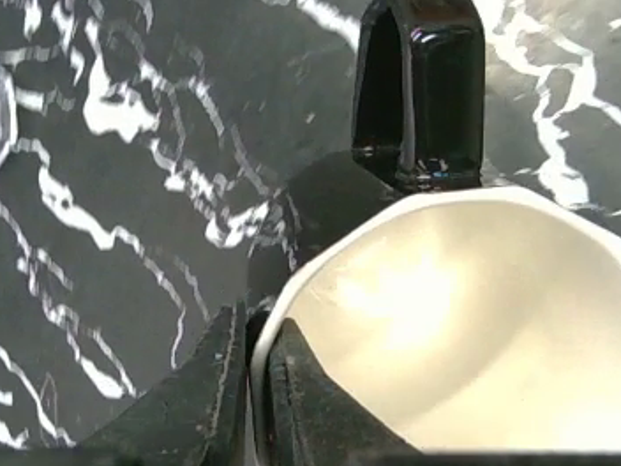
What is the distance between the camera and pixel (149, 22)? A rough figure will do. approx. 30 cm
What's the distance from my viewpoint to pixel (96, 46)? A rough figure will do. approx. 31 cm
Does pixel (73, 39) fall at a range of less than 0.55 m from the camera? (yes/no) yes
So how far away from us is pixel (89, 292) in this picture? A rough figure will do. approx. 33 cm
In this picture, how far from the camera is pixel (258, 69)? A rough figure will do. approx. 29 cm
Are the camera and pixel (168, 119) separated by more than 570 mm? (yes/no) no
